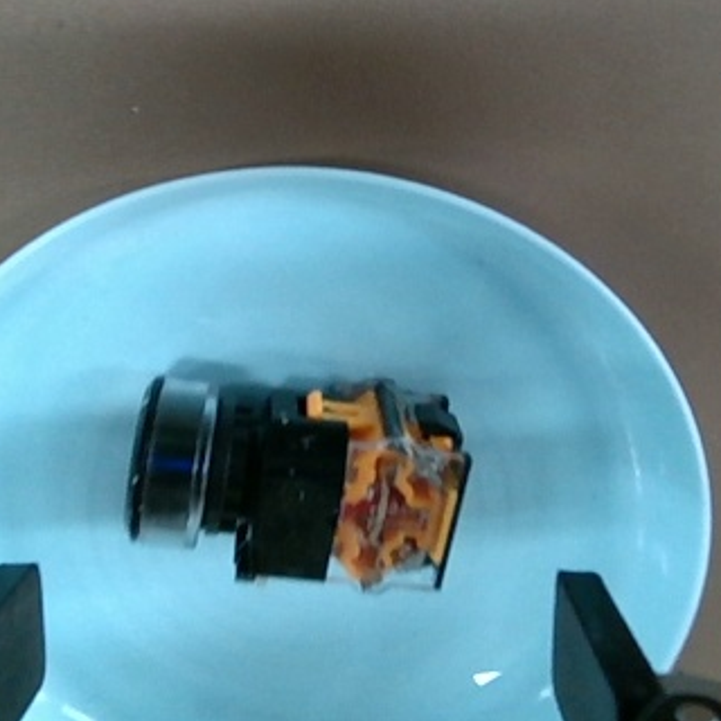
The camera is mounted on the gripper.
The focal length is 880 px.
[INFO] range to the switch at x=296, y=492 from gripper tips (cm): 2
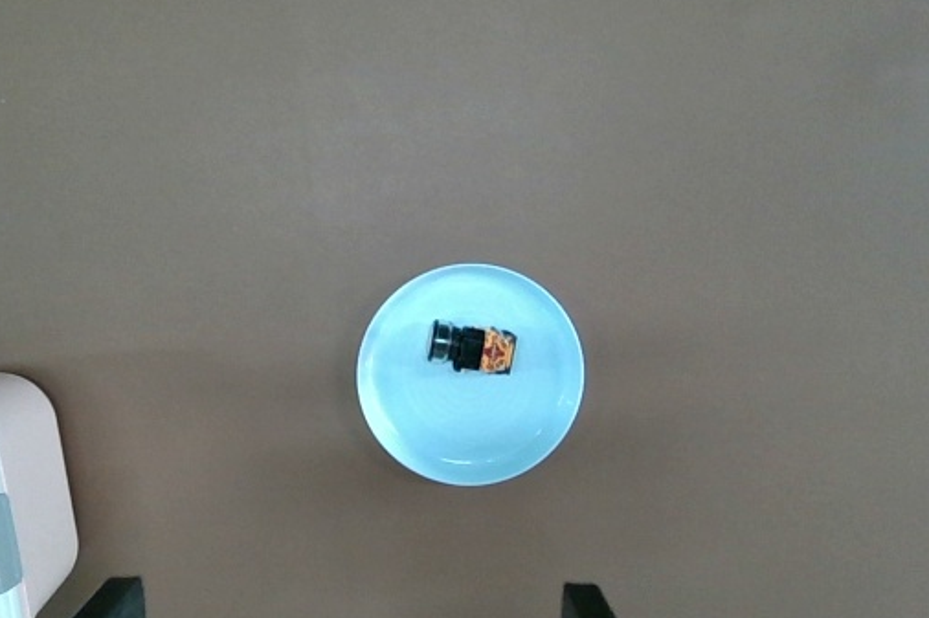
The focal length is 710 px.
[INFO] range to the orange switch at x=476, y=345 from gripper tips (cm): 42
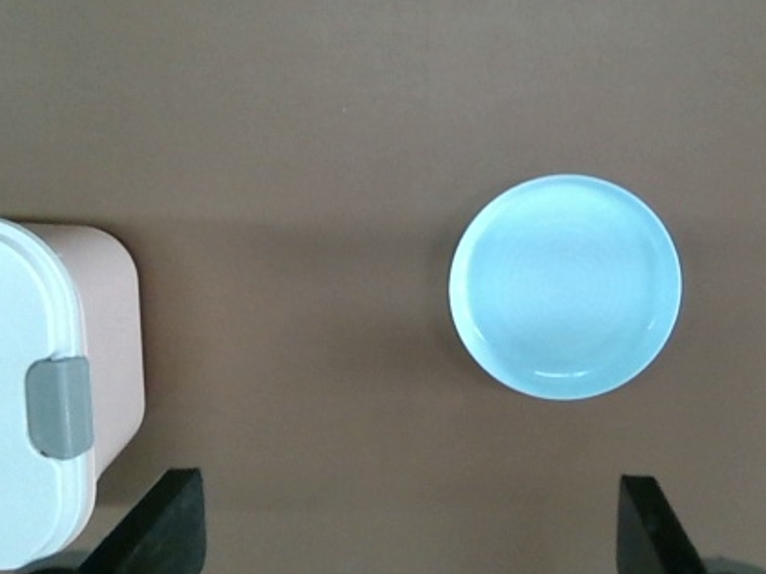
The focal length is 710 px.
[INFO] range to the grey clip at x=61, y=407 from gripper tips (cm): 37
